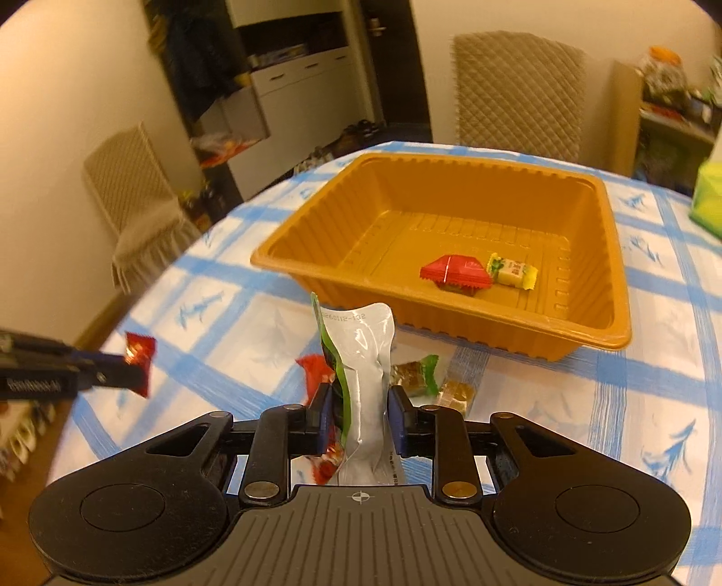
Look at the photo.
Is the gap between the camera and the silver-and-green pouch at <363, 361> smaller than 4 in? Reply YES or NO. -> NO
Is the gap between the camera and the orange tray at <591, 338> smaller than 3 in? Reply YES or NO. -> NO
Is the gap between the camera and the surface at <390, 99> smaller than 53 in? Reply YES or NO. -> NO
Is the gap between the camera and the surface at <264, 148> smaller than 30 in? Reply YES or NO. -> NO
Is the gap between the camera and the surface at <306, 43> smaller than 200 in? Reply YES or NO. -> YES
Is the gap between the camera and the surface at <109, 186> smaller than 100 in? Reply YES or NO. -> YES
